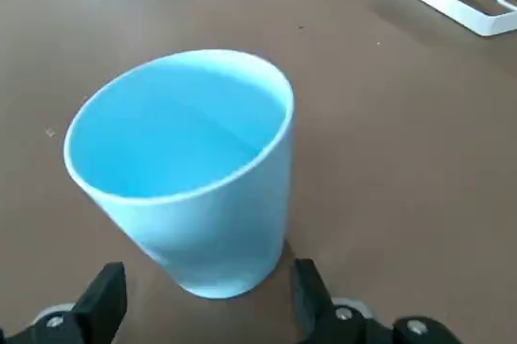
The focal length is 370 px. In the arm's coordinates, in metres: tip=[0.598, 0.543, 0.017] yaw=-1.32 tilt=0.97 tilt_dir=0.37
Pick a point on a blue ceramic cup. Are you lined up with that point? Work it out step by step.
Blue ceramic cup: pixel (233, 226)
Spot straight below the gripper: (218, 283)
Gap right in the image: about 0.016 m
Gap up in the image: about -0.012 m (measured parallel to the ground, though from here the point appears above the landing spot)
Image right, in the arm's axes = (cos(yaw), sin(yaw)) = (cos(-1.32), sin(-1.32)) = (0.248, -0.969)
Image up, in the arm's axes = (-sin(yaw), cos(yaw)) = (0.969, 0.248)
Move = gap right * image right + gap up * image up = 0.016 * (0.248, -0.969) + (-0.012) * (0.969, 0.248) = (-0.008, -0.018) m
New position = tip + move = (0.598, 0.543) + (-0.008, -0.018) = (0.590, 0.525) m
Distance to move = sqrt((-0.008)^2 + (-0.018)^2) = 0.01970 m
Lined up (within 0.02 m)? 0.01970 < 0.02, so yes
